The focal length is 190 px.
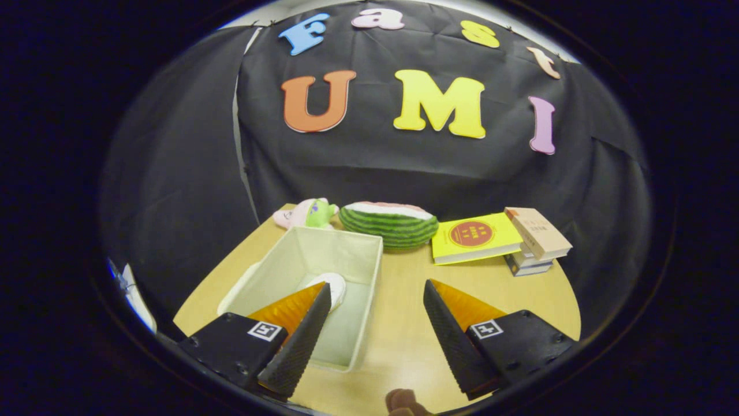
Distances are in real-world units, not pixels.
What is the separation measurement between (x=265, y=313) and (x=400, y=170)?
2.266 ft

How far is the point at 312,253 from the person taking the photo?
1.236ft

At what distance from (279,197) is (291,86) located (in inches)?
25.45

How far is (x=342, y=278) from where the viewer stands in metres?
0.38

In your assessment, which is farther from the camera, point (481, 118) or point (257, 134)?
point (257, 134)

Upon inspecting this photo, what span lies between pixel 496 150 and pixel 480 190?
21.0 cm

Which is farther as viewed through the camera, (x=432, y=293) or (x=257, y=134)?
(x=257, y=134)

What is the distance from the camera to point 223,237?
2.159 ft

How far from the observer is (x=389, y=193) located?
75.6 centimetres

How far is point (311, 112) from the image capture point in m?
0.64

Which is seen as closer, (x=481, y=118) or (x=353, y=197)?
(x=481, y=118)

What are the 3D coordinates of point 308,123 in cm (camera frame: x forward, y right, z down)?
(66.4, -27.7, -41.3)

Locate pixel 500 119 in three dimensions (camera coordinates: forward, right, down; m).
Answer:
(0.519, 0.501, -0.414)

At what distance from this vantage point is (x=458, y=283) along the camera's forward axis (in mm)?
419

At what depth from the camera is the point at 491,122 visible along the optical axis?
0.54 metres

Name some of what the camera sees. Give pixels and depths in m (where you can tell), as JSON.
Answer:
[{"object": "green striped watermelon plush", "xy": [389, 225], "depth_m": 0.480}, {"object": "pale fabric storage box", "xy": [369, 271]}, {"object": "white shoe", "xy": [335, 284], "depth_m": 0.359}, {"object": "yellow book", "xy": [474, 237], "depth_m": 0.488}, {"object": "box lid", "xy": [236, 289]}, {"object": "tabletop", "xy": [404, 323], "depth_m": 0.315}]

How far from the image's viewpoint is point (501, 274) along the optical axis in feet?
1.41

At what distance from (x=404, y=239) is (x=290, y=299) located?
409 millimetres
